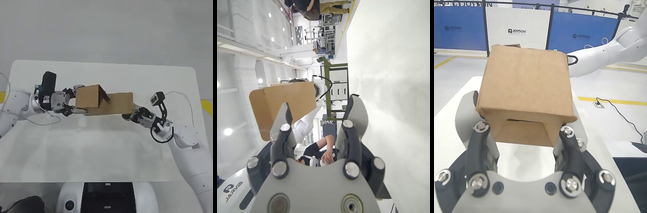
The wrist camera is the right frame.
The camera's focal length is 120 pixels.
Is the open carton at (525, 91) more than 5 inches wide, edge to edge?
Answer: No
How far off is the open carton at (525, 91) from whoever took this picture, in inches?
Answer: 4.1 inches
